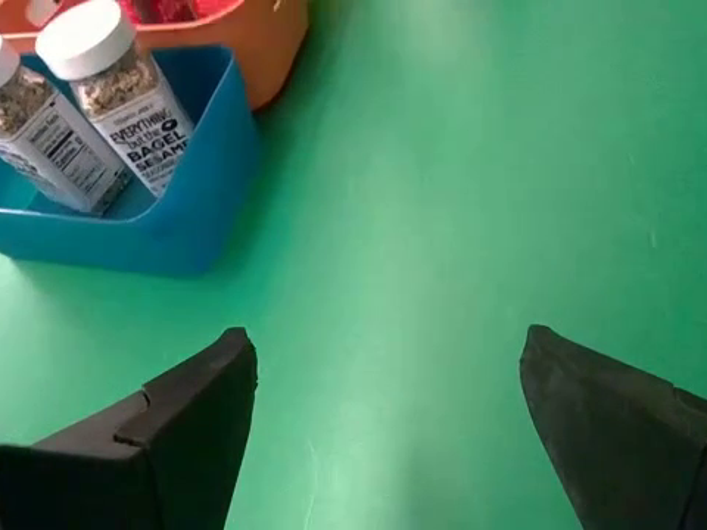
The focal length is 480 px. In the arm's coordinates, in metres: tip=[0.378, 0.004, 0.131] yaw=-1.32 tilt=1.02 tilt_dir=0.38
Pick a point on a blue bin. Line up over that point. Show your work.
Blue bin: pixel (159, 236)
Going straight down, the gripper lands at: (424, 478)
Offset right in the picture ≈ -0.113 m
Offset up in the picture ≈ 0.102 m
Picture right, in the arm's axes = (cos(yaw), sin(yaw)) = (cos(-1.32), sin(-1.32)) = (0.248, -0.969)
Picture up, in the arm's axes = (-sin(yaw), cos(yaw)) = (0.969, 0.248)
Move = offset right * picture right + offset up * picture up = -0.113 * (0.248, -0.969) + 0.102 * (0.969, 0.248) = (0.071, 0.135) m
New position = tip + move = (0.378, 0.004) + (0.071, 0.135) = (0.449, 0.139) m
Length of the move = sqrt(0.071^2 + 0.135^2) = 0.153 m
Already lined up (within 0.02 m)? 0.153 >= 0.02, so no
